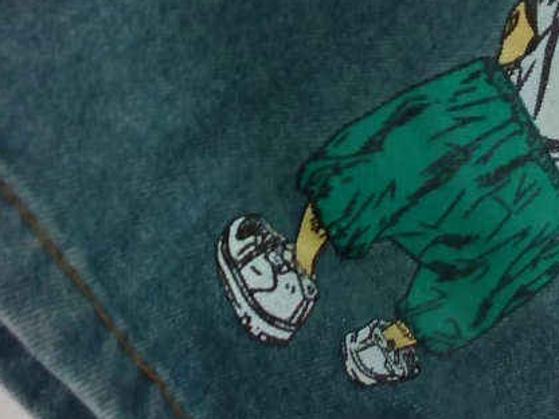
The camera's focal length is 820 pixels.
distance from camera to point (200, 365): 7 in
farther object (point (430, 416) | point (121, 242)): point (430, 416)
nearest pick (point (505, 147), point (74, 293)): point (74, 293)
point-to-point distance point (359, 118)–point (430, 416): 3 in
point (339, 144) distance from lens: 7 in
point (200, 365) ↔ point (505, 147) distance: 3 in
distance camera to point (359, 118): 7 in
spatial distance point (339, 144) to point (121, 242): 2 in
